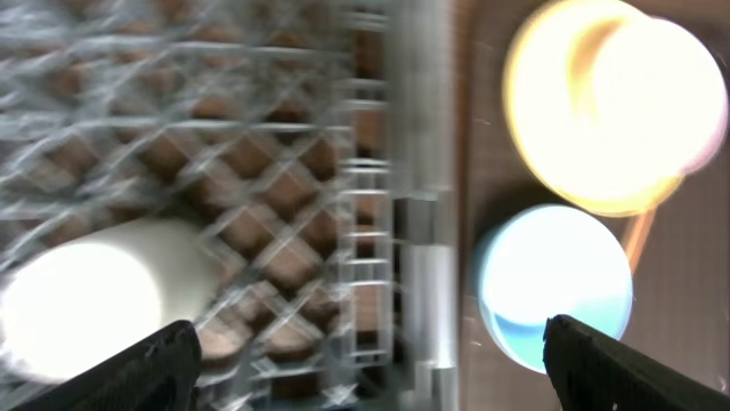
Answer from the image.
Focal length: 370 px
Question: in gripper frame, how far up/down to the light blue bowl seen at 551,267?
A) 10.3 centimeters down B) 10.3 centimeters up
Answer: A

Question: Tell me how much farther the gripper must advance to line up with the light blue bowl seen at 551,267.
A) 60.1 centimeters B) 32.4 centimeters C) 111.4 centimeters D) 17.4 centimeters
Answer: D

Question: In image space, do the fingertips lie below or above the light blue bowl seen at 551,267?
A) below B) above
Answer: A

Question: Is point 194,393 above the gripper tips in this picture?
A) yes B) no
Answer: B

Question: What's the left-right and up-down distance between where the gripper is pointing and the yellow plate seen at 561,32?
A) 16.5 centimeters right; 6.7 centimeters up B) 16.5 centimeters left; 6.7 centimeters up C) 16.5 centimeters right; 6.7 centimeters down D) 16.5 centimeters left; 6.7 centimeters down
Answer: A

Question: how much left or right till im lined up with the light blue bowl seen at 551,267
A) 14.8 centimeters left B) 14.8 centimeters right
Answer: B

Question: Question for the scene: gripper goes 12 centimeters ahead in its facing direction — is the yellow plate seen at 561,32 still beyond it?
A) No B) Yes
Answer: B

